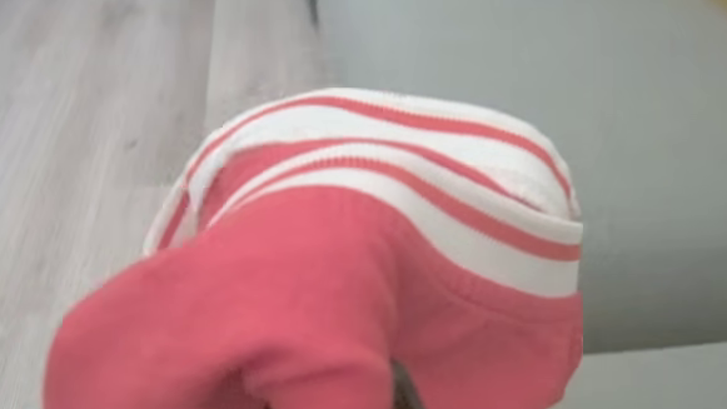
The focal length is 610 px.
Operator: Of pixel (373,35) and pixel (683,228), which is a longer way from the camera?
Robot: pixel (373,35)
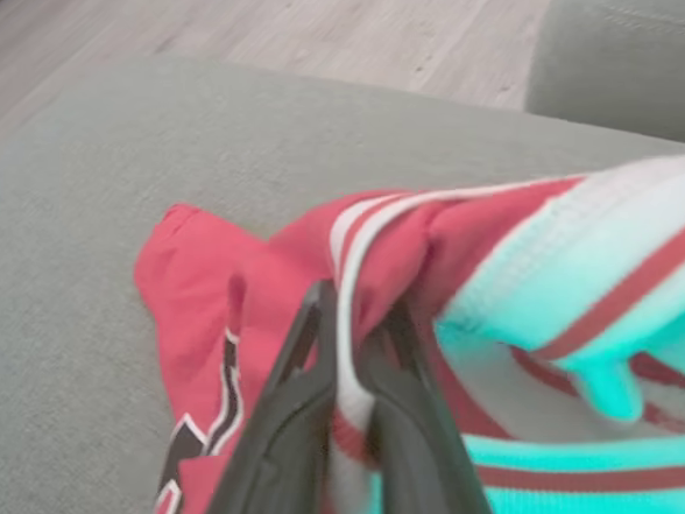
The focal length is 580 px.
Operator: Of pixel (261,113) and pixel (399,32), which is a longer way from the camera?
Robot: pixel (399,32)
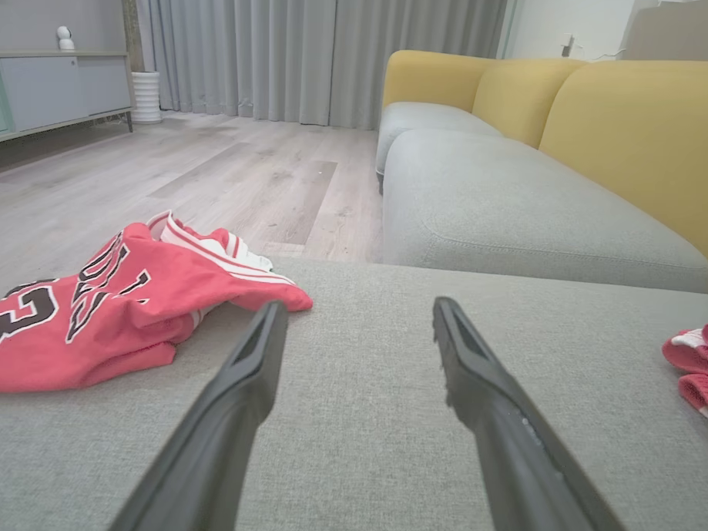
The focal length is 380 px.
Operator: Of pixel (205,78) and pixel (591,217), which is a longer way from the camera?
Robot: pixel (205,78)
